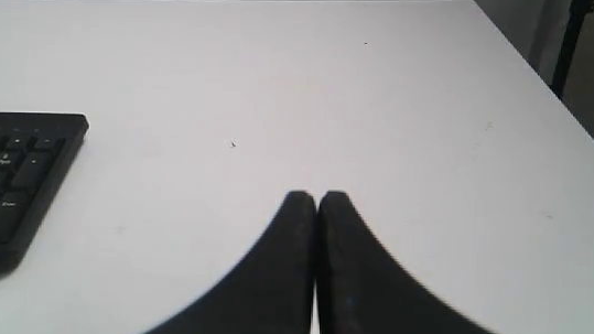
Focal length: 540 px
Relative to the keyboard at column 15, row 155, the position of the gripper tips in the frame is lower.
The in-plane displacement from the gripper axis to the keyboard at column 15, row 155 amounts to 19.8 centimeters to the left and 8.8 centimeters down.
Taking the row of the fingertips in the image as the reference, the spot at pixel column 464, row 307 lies below it.
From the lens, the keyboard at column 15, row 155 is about 37.1 centimeters away.
